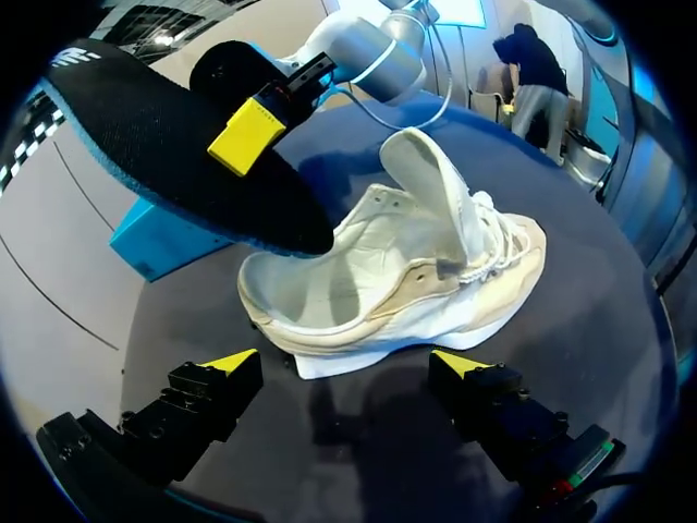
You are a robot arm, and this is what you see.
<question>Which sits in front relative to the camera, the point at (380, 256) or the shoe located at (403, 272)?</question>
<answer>shoe located at (403, 272)</answer>
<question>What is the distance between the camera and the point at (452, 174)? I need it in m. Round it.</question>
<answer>0.08</answer>
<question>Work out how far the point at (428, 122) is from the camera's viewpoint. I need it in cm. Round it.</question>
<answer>48</answer>
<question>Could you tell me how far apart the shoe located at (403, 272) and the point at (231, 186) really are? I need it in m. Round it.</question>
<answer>0.09</answer>
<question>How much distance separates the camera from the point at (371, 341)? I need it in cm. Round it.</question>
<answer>14</answer>
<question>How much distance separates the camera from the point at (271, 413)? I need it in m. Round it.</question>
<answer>0.19</answer>
